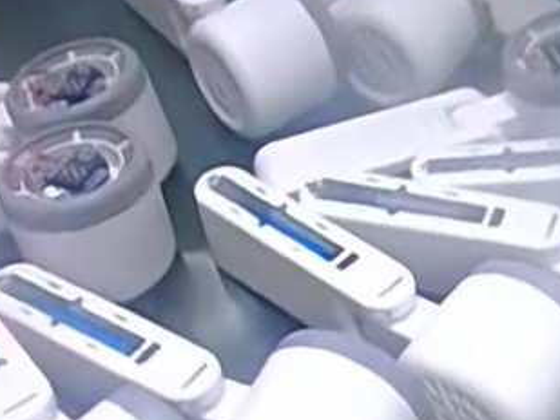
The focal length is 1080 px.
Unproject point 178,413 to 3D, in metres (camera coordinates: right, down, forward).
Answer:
(-0.033, 0.067, 0.356)

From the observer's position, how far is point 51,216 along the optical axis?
0.410 meters

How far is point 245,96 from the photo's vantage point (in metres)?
0.487

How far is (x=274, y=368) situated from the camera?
1.177ft

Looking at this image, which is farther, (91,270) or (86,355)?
(91,270)

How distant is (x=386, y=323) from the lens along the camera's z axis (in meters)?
0.375

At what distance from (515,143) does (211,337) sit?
140mm

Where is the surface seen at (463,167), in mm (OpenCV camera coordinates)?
(70, -17, 415)

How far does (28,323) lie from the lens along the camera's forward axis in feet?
1.288

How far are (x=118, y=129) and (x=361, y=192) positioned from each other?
101 mm

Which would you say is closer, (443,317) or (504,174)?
(443,317)

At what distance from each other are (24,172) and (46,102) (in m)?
0.046

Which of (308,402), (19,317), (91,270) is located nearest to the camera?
(308,402)

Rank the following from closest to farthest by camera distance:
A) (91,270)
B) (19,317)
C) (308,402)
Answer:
(308,402), (19,317), (91,270)

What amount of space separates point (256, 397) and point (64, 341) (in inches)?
2.94

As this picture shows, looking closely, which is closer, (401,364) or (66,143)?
(401,364)

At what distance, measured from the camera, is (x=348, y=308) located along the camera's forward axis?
388mm

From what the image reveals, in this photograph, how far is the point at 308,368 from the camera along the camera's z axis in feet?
1.158

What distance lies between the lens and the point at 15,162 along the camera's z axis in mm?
422

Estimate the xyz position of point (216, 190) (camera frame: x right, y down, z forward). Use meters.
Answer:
(-0.024, -0.007, 0.425)

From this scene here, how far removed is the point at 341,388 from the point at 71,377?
0.100 m

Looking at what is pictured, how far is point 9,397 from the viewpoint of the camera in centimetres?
36.1
